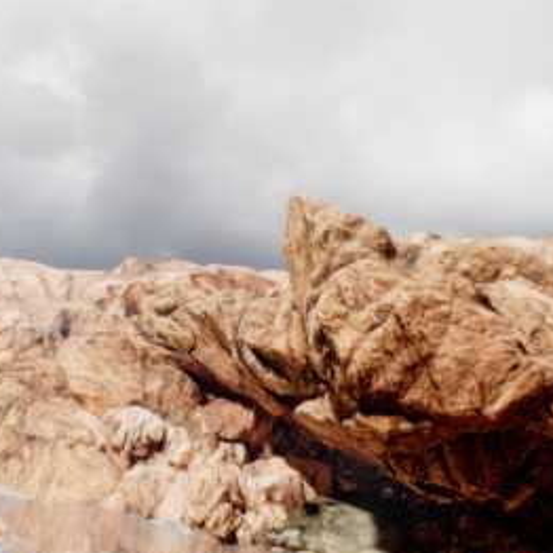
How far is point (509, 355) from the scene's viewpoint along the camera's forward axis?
68.3 meters

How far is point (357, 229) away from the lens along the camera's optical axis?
79378 mm

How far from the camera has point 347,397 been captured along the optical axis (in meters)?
72.8

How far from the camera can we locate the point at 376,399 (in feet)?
231

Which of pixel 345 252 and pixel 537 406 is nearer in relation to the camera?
pixel 537 406

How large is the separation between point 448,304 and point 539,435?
1820 cm

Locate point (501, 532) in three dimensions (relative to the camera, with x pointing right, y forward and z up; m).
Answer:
(25.66, 83.71, -29.95)

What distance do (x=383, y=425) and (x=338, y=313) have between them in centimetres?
1191

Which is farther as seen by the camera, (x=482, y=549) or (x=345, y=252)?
(x=482, y=549)

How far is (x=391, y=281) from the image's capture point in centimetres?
7302

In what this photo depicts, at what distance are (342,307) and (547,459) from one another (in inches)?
1119

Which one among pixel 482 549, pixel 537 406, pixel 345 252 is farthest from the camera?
pixel 482 549

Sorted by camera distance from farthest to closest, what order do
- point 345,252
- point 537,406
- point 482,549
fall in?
1. point 482,549
2. point 345,252
3. point 537,406

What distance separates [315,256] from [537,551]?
41.9 metres

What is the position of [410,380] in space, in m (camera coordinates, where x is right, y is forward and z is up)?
(12.71, 68.58, -10.25)

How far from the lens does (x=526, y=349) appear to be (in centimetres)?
7135

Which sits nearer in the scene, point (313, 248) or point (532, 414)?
point (532, 414)

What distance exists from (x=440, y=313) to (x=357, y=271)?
9596 millimetres

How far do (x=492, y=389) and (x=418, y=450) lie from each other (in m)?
13.7

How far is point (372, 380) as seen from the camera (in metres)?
68.6

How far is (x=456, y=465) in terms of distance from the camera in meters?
76.1

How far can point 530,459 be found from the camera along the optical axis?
253ft

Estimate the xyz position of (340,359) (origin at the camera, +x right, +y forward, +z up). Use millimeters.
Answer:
(6088, 69651, -8425)
